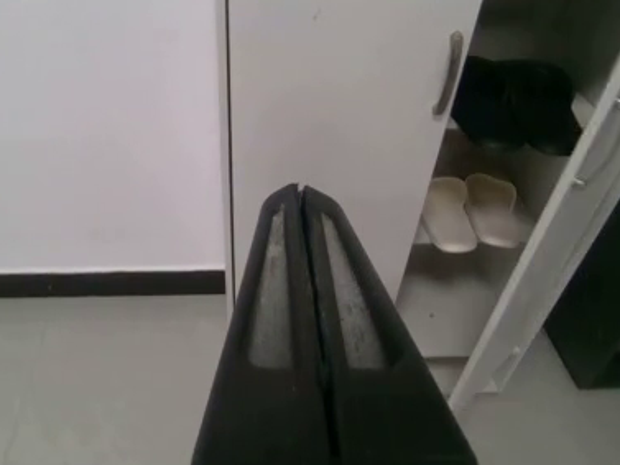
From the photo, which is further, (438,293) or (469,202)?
(438,293)

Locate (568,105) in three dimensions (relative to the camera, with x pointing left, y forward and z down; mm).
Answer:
(-375, 821, -186)

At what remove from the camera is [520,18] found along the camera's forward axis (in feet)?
3.133

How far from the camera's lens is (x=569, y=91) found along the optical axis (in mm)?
826

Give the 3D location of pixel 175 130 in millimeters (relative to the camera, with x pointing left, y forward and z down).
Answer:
(258, 1003, -194)

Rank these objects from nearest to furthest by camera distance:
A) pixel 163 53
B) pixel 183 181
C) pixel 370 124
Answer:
pixel 370 124 < pixel 163 53 < pixel 183 181

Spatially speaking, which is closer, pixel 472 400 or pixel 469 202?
pixel 469 202

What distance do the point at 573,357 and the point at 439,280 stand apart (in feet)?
1.111

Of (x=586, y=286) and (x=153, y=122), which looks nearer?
(x=153, y=122)

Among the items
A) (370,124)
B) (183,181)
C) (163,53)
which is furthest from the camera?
(183,181)

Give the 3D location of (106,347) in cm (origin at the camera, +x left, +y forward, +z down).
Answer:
(46.4, 118.3, 26.2)

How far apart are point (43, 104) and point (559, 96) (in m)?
0.856

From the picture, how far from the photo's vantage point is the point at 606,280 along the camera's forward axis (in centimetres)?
113.2

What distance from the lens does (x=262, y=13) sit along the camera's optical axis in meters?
0.562

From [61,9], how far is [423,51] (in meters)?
0.586

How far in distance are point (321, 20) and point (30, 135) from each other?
26.26 inches

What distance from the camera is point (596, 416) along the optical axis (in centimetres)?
121.1

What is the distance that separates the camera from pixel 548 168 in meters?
0.973

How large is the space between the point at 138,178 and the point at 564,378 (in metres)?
1.036

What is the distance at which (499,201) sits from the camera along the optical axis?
1027mm

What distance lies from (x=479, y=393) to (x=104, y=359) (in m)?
0.819

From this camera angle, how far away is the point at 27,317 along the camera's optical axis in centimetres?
121.1

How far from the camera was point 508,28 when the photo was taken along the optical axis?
0.963 metres
